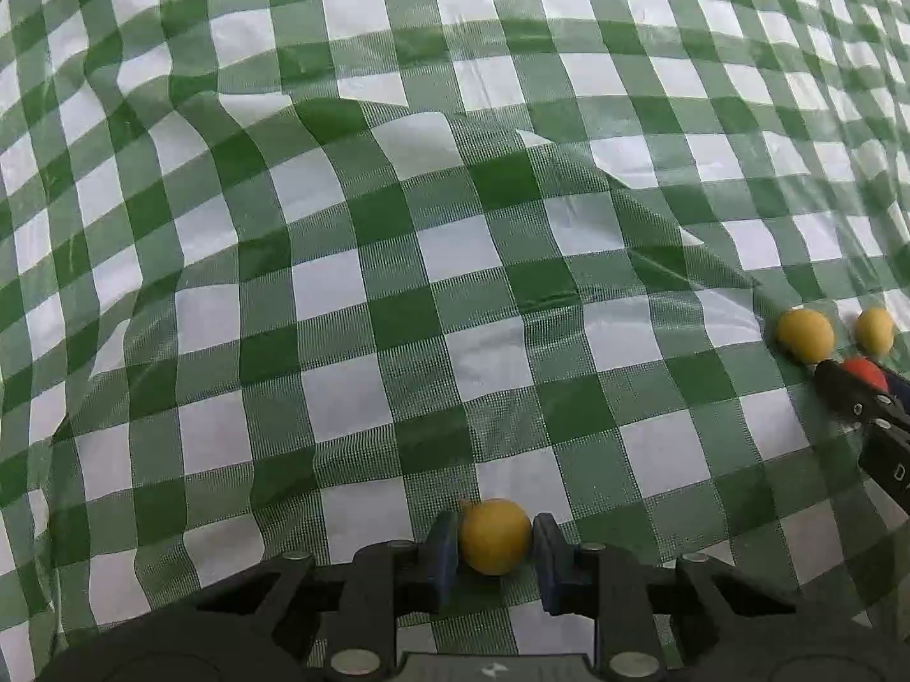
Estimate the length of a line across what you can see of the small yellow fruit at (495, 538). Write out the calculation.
True size ≈ 2.4 cm
Edges: (495, 498), (495, 575)
Size in the image = 575 − 498 = 77 px
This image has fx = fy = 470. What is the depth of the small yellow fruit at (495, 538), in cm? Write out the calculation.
Distance = focal length × true size ÷ size in the image = 470 × 2.4 ÷ 77 = 14.6 cm
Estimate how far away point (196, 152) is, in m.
0.181
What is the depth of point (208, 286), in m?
0.193
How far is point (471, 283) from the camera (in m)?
0.200
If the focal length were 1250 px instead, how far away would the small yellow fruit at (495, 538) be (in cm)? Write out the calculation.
Distance = focal length × true size ÷ size in the image = 1250 × 2.4 ÷ 77 = 39.0 cm
